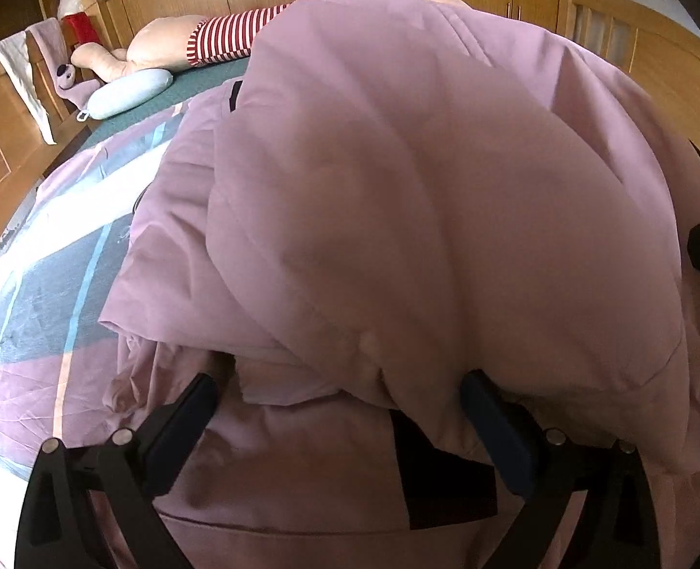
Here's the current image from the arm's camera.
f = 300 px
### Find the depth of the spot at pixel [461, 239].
It's about 10.1 cm away.

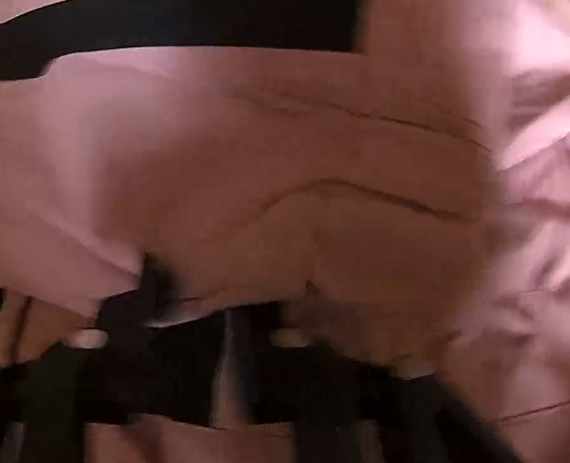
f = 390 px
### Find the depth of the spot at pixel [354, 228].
It's about 12.1 cm away.

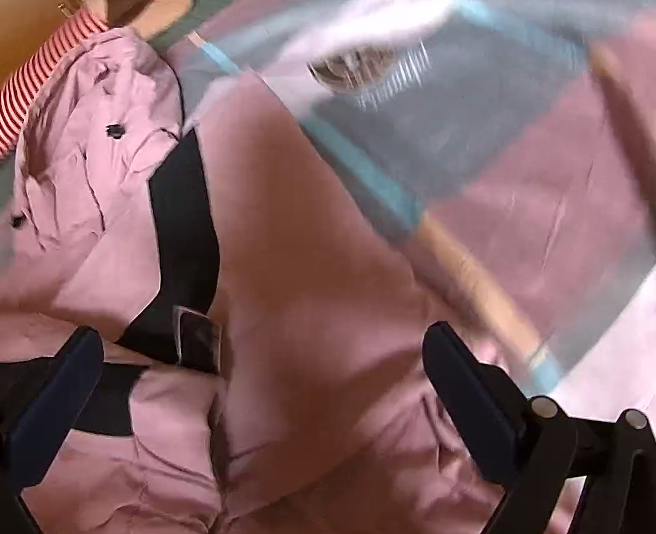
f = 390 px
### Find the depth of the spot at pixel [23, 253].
It's about 33.4 cm away.

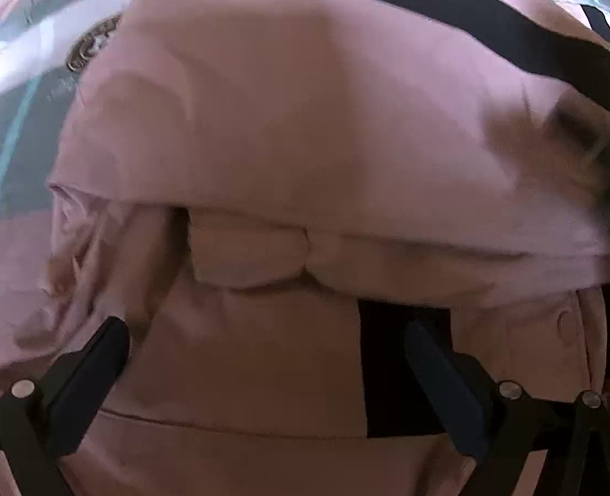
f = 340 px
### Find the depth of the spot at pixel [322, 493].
It's about 8.8 cm away.

